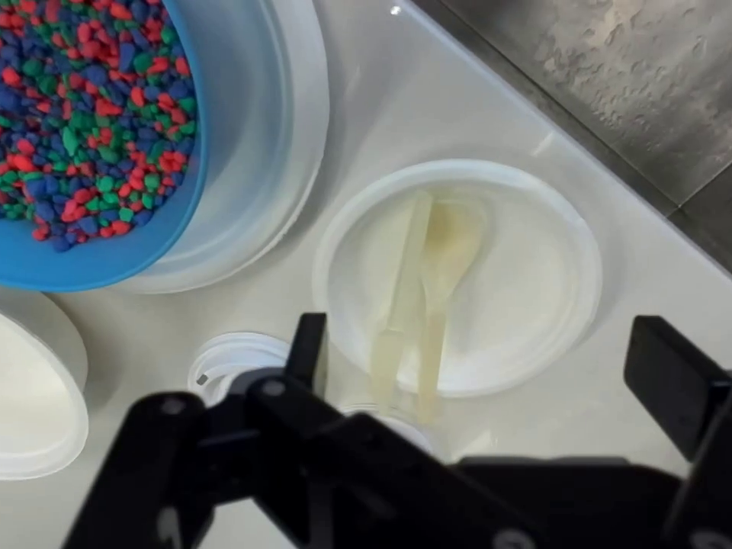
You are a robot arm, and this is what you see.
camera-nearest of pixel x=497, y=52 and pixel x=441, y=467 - pixel x=441, y=467
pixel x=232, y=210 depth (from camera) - 288mm
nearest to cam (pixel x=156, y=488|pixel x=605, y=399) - pixel x=156, y=488
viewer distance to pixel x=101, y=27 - 216mm
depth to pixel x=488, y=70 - 252mm
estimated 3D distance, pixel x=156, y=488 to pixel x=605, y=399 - 317mm
